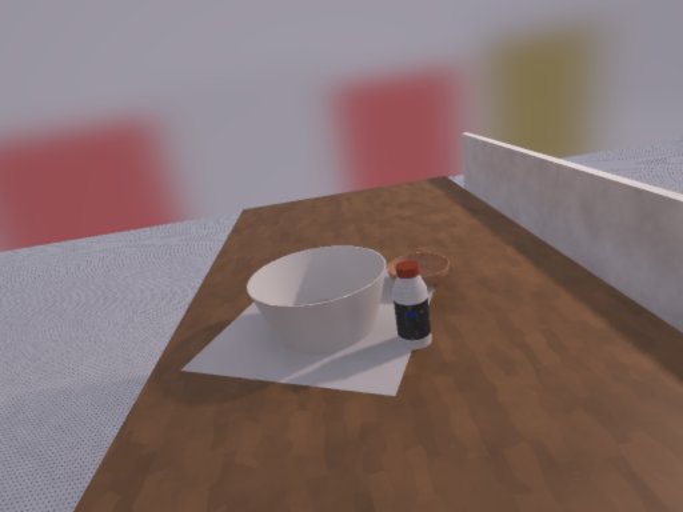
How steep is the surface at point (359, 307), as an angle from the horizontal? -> 74°
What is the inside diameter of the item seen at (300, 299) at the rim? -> 206 mm
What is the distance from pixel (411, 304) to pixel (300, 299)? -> 245 mm
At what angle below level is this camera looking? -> 21°
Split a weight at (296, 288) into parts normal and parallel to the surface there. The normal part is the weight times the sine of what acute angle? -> 16°
